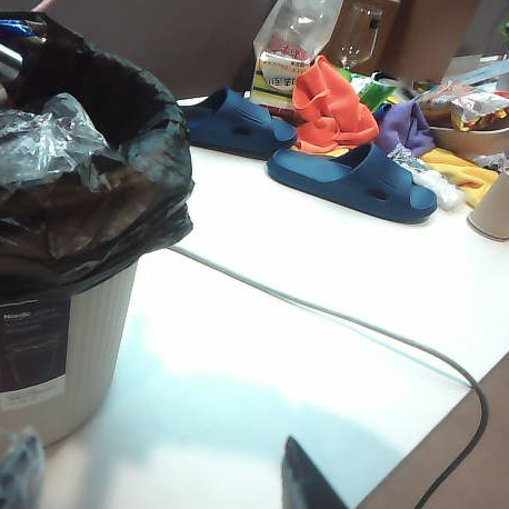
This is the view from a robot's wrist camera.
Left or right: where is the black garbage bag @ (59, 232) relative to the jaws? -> Left.
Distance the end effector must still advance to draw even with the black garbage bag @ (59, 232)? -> 13.8 cm.
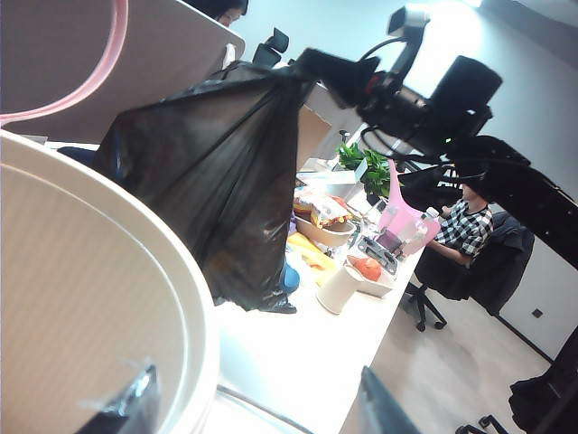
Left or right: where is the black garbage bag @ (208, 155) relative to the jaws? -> Left.
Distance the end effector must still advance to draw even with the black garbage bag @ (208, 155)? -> 38.1 cm.
